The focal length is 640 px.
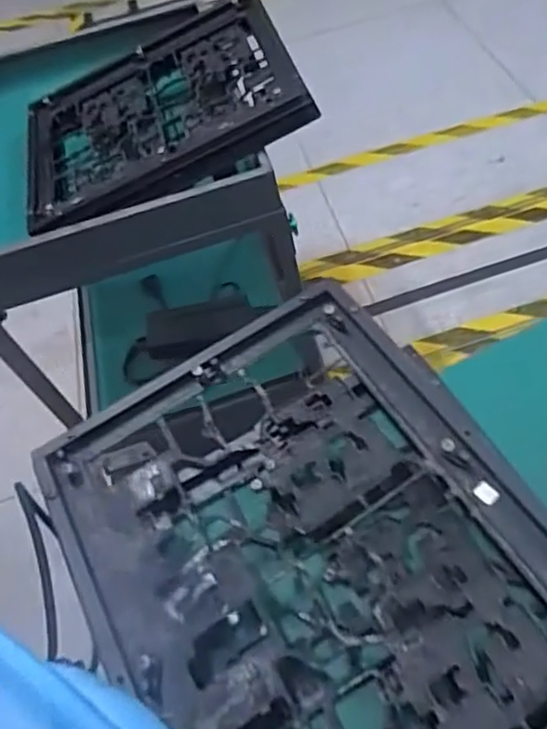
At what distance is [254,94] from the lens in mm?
702

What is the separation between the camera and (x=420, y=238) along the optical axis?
1.402m

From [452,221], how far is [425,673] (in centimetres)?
120.0

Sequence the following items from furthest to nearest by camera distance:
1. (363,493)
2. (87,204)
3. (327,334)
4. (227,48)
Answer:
1. (227,48)
2. (87,204)
3. (327,334)
4. (363,493)

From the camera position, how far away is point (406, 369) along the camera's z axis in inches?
18.41

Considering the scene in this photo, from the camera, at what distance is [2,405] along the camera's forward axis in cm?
141.5

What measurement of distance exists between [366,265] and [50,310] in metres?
0.714

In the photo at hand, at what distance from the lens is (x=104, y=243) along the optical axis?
693 mm

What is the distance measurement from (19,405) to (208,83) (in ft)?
2.966

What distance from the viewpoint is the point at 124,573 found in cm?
43.5

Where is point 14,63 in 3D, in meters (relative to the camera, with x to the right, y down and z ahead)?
(-0.389, -0.463, 0.932)

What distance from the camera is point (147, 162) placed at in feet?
2.283

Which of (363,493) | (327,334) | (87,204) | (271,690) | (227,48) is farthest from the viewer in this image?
(227,48)

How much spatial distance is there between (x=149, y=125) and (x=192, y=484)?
1.580 feet

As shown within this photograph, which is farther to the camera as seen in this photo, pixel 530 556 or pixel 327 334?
pixel 327 334

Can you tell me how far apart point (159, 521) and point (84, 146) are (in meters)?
0.545

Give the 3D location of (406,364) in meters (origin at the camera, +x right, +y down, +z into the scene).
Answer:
(0.099, -0.006, 0.469)

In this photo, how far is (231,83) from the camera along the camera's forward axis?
734 mm

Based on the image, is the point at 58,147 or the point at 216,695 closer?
the point at 216,695

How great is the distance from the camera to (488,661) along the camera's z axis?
0.365 meters

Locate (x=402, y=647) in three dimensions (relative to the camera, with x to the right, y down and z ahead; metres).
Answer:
(0.073, 0.153, 0.378)

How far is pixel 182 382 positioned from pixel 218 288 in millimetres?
733

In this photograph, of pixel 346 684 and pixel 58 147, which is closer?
pixel 346 684
